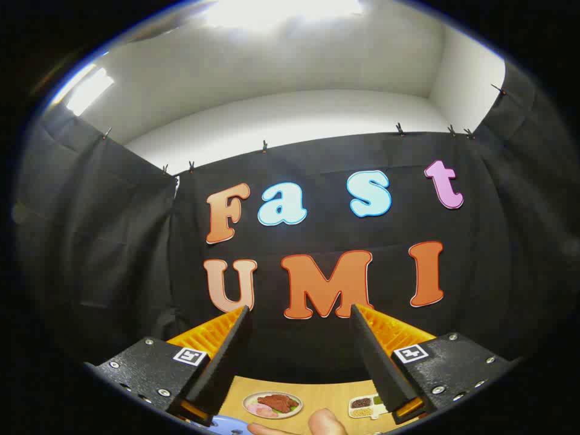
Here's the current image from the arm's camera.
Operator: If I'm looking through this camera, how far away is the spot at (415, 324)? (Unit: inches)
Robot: 17.3 inches.
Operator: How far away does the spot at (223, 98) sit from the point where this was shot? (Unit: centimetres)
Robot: 136.7 centimetres.
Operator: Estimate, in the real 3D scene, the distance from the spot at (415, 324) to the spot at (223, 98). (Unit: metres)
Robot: 2.084 metres.
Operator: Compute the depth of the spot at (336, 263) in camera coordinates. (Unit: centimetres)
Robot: 58.3 centimetres.
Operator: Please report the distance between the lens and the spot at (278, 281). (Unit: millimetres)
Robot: 608 millimetres.
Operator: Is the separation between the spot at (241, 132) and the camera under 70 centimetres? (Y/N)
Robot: N.
